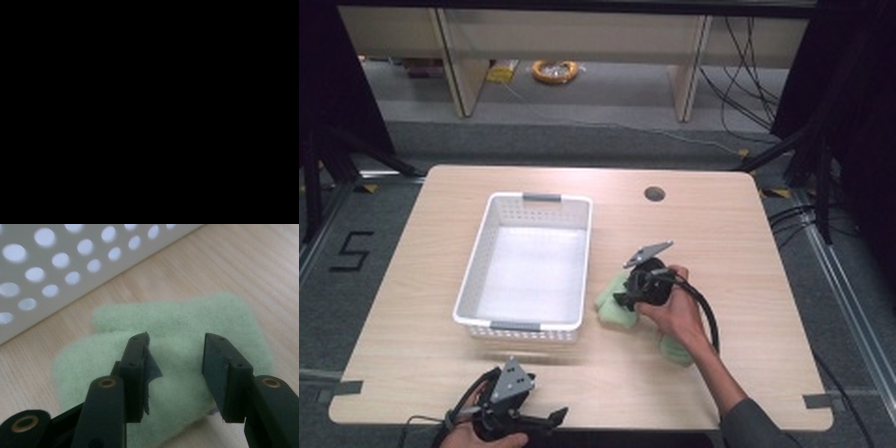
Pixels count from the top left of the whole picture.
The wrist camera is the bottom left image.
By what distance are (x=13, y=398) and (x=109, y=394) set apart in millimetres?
98

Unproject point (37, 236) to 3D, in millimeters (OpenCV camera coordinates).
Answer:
(-50, -44, 91)

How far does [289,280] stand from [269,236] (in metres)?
0.040

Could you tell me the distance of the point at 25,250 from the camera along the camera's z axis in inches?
3.69

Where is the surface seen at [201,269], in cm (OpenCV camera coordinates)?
(3.8, -4.9, 14.7)

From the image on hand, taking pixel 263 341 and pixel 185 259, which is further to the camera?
pixel 185 259

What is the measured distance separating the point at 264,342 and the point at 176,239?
0.324ft

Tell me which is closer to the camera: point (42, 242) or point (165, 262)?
point (42, 242)

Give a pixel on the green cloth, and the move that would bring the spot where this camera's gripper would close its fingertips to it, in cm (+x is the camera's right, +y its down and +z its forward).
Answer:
(170,359), offset (-0.2, 0.6, -0.6)

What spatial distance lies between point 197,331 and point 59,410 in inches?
3.39

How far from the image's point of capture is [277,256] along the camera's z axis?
14.5cm

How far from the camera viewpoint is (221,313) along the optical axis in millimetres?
114

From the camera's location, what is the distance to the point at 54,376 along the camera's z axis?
129 millimetres

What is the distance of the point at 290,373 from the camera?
117 mm

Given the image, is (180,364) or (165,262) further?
(165,262)

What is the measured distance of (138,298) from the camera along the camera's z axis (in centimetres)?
14.3

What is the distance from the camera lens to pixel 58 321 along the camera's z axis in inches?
5.60

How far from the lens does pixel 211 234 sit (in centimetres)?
15.7
